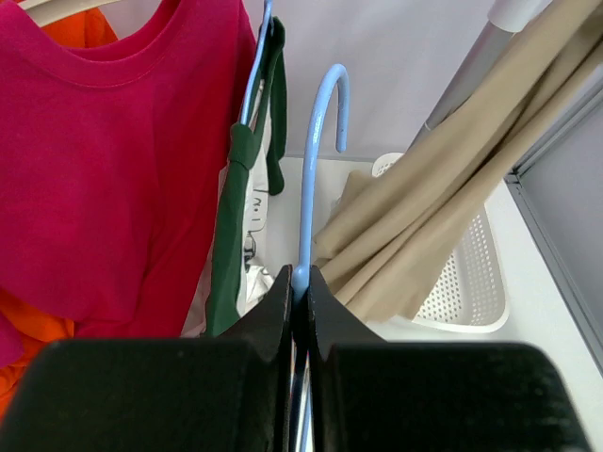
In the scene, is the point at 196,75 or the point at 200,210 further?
the point at 200,210

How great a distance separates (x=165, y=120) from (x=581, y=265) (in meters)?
0.906

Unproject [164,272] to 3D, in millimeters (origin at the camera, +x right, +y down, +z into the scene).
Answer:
(-209, 65, 547)

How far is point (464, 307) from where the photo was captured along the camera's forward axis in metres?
0.679

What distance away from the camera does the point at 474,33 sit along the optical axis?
0.621 m

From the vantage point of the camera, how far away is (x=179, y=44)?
13.36 inches

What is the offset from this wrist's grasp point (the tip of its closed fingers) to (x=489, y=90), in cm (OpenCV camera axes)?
(14.6, -12.5, 13.5)

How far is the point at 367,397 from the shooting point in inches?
1.23

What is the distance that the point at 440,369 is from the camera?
3.3 centimetres

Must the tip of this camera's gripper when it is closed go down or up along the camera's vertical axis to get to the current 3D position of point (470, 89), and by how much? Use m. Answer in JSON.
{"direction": "up", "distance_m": 0.130}

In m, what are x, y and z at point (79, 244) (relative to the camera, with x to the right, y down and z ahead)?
(-0.221, 0.015, 0.358)

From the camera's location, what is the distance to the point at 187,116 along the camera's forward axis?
39.9cm

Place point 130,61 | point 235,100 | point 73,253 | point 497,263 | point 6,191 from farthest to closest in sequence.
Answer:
1. point 497,263
2. point 235,100
3. point 73,253
4. point 130,61
5. point 6,191

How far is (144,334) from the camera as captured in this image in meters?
0.527

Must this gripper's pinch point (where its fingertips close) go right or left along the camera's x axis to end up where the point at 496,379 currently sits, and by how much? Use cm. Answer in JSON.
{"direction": "right", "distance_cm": 1.9}

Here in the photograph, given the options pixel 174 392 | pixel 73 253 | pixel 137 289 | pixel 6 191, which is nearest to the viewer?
pixel 174 392

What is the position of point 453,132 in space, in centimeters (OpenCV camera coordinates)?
(12.8, -8.4, 31.6)

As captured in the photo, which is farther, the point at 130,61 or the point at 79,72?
the point at 130,61

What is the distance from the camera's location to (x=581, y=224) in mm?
821

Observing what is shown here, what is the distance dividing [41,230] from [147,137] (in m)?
0.131

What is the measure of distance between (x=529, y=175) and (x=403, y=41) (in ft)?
1.841

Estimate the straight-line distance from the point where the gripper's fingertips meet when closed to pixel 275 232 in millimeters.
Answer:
543

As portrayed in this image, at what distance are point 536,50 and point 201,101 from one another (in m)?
0.308

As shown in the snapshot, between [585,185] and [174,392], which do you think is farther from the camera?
[585,185]

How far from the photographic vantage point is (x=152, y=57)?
0.329 metres

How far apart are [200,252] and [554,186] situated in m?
0.841
